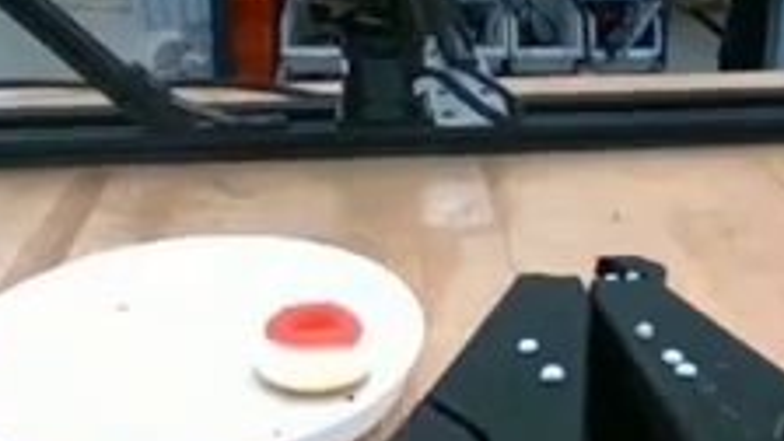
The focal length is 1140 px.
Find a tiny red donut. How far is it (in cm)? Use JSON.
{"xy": [313, 327], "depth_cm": 47.0}
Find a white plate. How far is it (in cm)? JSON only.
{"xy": [103, 393], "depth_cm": 44.6}
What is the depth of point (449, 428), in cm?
7.1
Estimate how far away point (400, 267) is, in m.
0.58
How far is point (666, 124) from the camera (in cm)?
77.7
